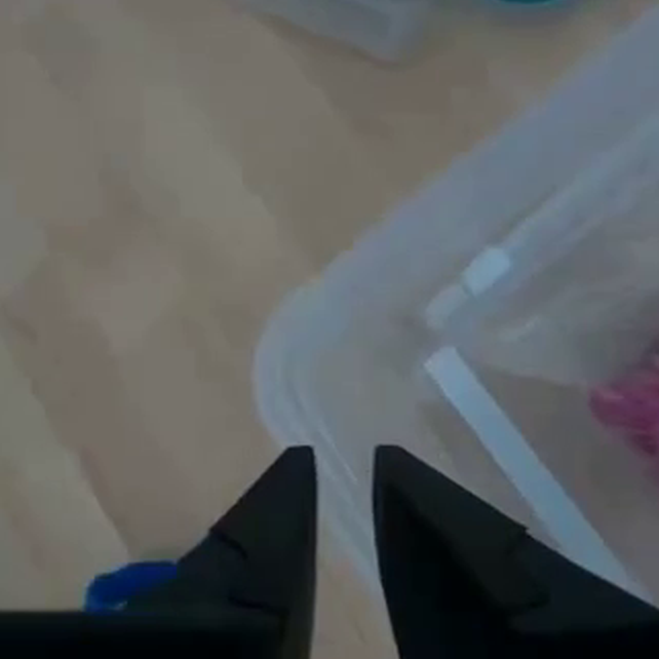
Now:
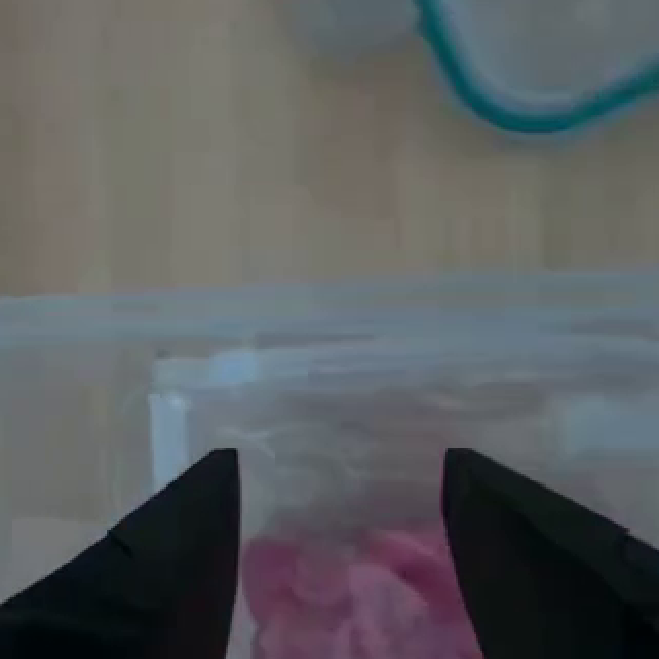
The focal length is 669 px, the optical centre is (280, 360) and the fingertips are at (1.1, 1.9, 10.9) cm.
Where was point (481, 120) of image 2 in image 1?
[533, 4]
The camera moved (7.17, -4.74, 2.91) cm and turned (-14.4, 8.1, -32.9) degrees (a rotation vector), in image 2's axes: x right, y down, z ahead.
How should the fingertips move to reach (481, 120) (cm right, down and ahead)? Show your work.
Same point in image 1: (533, 4)
Lens distortion: small
Without the rotation = (533, 4) rotated by (14.4, -8.1, 32.9) degrees = (672, -5)
Shift in x = 672 - 481 = 191 px
Pixels from centre = 672 - 280 = 392 px
Depth = (focal length × move right - pixels from centre × move ahead) / shift = (669 × 7.17 - 392 × 2.91) / 191 = (4796.73 - 1140.72) / 191 = 3656.01 / 191 = 19.1 cm
Right of the camera = (x - centre x) × depth / focal length = (481 - 280) × 19.1 / 669 = 5.7 cm
Down from the camera = (y - centre y) × depth / focal length = (120 - 360) × 19.1 / 669 = -6.9 cm
Offset = (right, down, depth) - fingertips = (5.7, -6.9, 19.1) - (1.1, 1.9, 10.9) = (4.6, -8.8, 8.2) cm
Between the fingers? no
